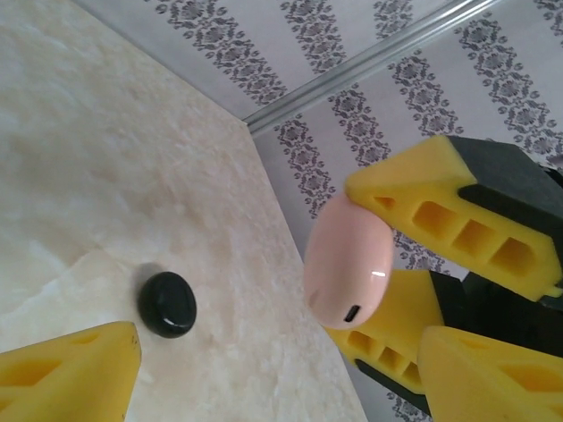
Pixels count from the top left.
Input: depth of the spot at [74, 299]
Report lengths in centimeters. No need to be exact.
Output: 20 centimeters.
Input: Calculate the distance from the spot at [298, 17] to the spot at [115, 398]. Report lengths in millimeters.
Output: 577 millimeters.
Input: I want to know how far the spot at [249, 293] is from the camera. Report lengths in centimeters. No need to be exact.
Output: 41 centimeters.
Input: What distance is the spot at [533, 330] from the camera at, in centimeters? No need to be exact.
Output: 12 centimeters.
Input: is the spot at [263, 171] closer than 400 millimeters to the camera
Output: No.
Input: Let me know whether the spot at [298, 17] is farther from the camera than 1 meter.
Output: No.
